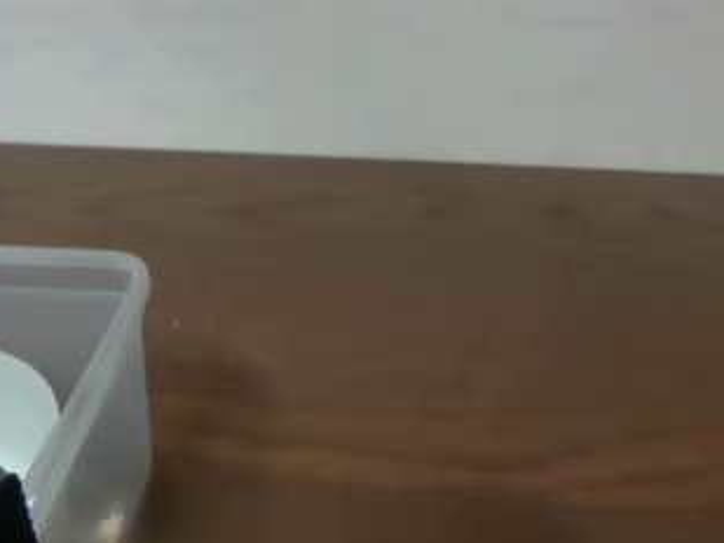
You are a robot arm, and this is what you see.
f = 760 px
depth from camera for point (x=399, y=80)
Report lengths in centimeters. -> around 58.7cm
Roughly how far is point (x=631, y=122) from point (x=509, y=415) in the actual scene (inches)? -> around 12.8in
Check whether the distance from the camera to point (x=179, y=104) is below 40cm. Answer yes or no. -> no
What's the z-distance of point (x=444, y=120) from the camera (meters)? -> around 0.600m
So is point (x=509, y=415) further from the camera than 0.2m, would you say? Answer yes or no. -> yes
